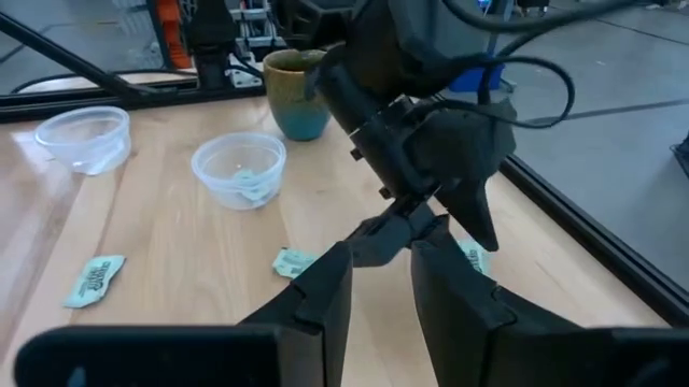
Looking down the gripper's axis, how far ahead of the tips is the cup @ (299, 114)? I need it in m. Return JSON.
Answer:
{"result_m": 0.392}
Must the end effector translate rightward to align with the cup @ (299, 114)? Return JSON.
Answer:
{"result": false}
